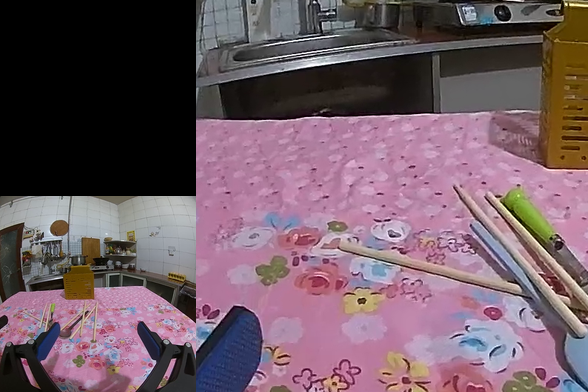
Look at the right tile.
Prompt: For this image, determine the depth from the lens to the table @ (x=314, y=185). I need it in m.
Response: ~0.434 metres

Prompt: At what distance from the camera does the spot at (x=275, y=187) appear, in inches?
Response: ~17.1 inches

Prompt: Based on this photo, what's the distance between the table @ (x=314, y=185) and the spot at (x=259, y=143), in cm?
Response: ~15.7 centimetres

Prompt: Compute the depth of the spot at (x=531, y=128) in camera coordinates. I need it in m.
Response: ~0.532 metres

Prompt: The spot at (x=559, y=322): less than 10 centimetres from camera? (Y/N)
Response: N

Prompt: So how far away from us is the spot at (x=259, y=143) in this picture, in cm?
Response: ~55.1 centimetres

